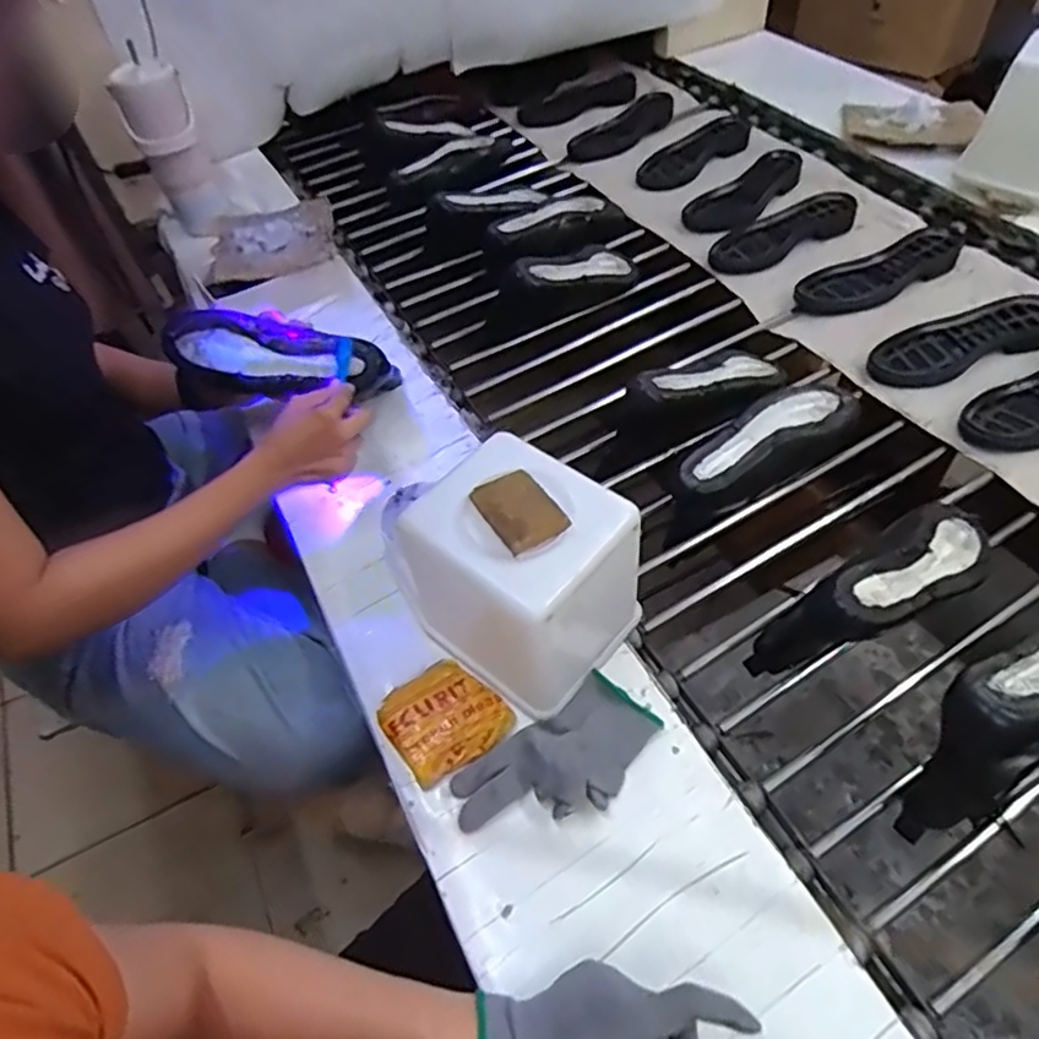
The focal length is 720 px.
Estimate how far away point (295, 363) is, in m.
0.758
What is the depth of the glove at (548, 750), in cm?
56.6
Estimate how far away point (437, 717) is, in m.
0.591
